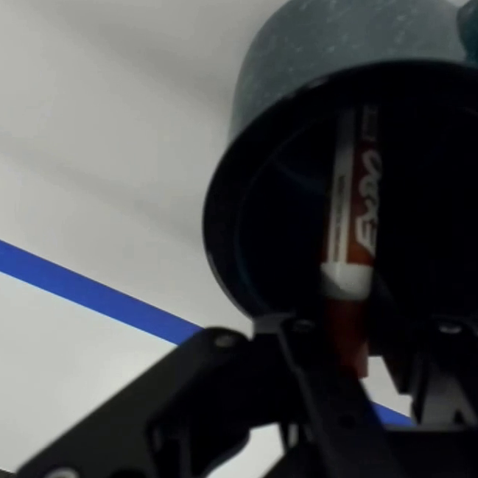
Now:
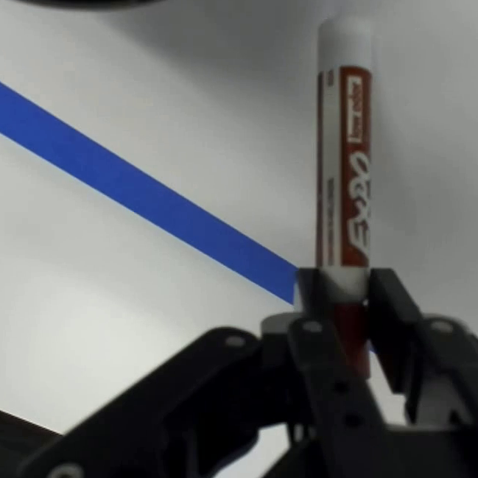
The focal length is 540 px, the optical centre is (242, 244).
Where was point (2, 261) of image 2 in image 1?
hidden
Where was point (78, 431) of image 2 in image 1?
on the gripper
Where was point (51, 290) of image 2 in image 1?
hidden
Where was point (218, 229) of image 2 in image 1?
hidden
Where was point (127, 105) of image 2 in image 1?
hidden
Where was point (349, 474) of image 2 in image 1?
on the gripper
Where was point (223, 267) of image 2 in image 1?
hidden
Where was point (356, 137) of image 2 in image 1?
moved
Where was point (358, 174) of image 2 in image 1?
moved
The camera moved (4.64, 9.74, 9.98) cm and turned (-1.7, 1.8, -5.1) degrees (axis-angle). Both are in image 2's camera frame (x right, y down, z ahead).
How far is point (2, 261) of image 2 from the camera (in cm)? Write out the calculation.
Same point in image 1: hidden, so can't triangulate
Depth: about 28.6 cm
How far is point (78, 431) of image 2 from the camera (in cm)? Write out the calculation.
Same point in image 1: it moves with the camera, so can't triangulate
Depth: about 9.3 cm
